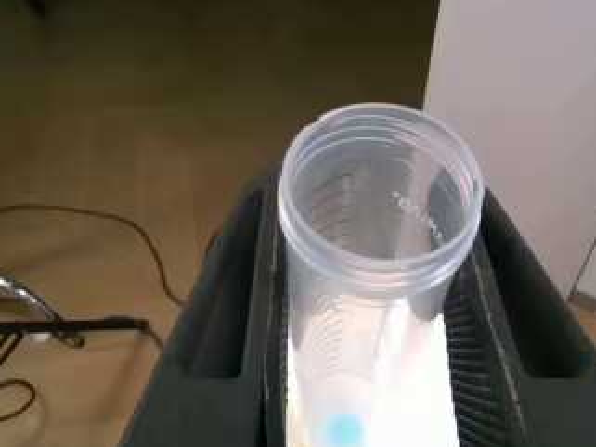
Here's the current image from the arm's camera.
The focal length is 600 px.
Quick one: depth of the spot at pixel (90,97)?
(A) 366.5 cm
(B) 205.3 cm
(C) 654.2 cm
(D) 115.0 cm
B
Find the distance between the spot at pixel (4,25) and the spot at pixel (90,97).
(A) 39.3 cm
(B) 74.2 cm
B
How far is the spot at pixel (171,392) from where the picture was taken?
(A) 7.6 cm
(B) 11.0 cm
A
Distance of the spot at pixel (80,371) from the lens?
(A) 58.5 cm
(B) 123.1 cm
B
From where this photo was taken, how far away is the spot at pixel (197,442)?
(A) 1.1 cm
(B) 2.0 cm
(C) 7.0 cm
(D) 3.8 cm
C
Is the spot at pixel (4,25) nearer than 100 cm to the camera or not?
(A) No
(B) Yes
A
